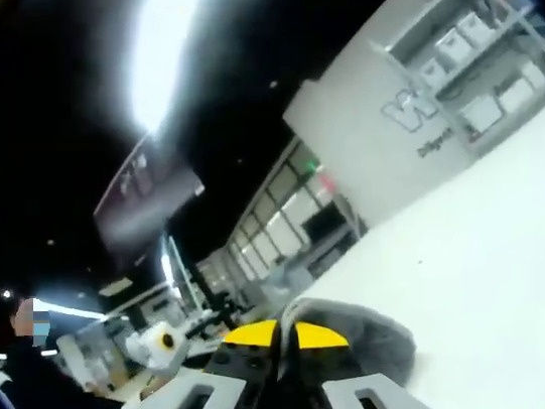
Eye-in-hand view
If you stretched a string from the towel near (376, 341) straight to point (339, 62), how long would it be?
a) 10.0 feet b) 17.2 feet
a
How much distance separates the camera from point (339, 62)?
a) 7.5 feet b) 3.8 feet
a
Camera-to-towel near (376, 341) range?
a) 0.9 feet b) 0.4 feet c) 4.3 feet d) 2.0 feet
b
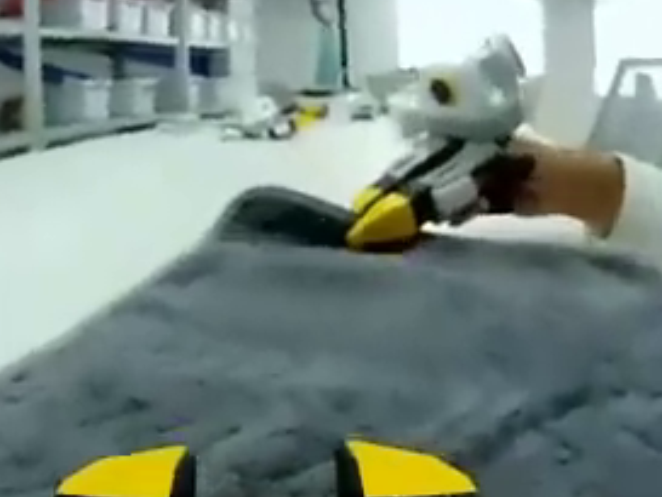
If you stretched a string from point (481, 362) straight to point (292, 318), how long would it be?
0.3 feet
How much distance separates the camera from point (170, 282)?
a) 0.5 feet b) 1.8 feet c) 0.9 feet
c
Camera-to-point (76, 66) range?
a) 10.6 feet b) 15.6 feet c) 23.1 feet d) 34.3 feet
a
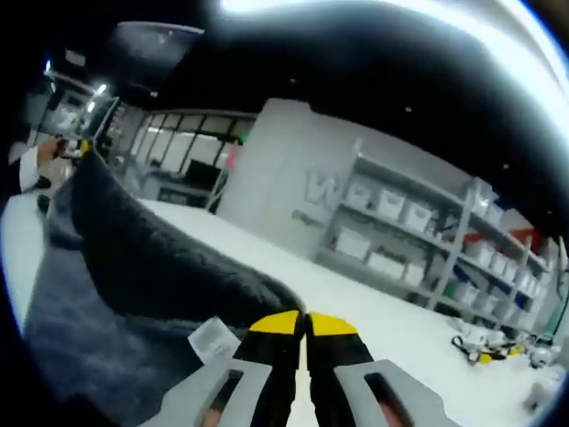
If you stretched a string from point (257, 155) straight to the white table near (377, 316), how long would it be?
a) 57.6 feet b) 9.1 feet c) 16.8 feet d) 31.1 feet
b
How much distance separates the camera from the white table near (377, 316)?
a) 1.6 feet b) 16.0 feet c) 7.5 feet d) 3.5 feet
a
Camera-to-point (301, 186) range?
a) 9.0 feet b) 0.9 feet c) 4.1 feet d) 1.9 feet
a
